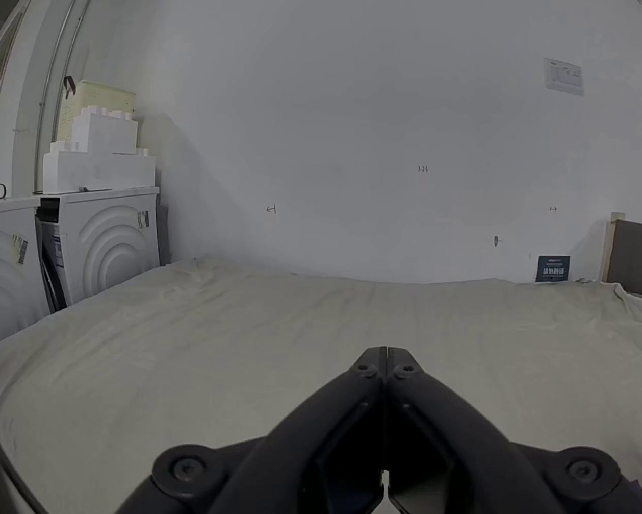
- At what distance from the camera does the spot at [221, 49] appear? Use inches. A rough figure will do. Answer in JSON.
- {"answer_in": 46}
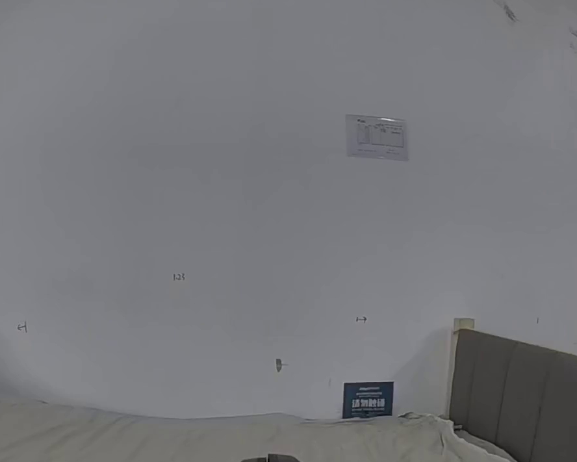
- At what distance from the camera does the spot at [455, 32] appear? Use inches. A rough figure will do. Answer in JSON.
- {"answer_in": 50}
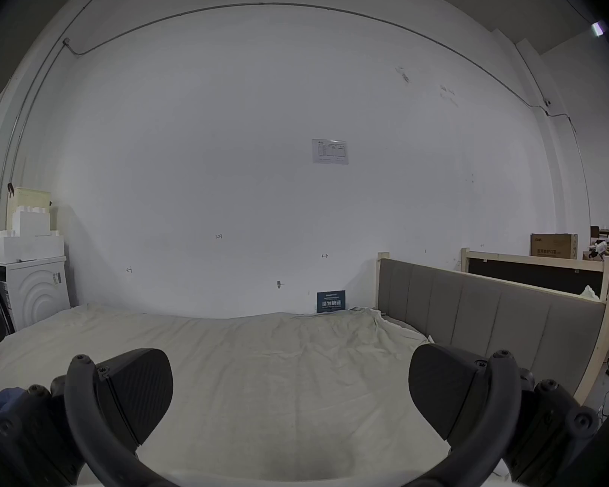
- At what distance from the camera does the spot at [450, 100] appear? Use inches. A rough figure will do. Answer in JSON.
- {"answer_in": 54}
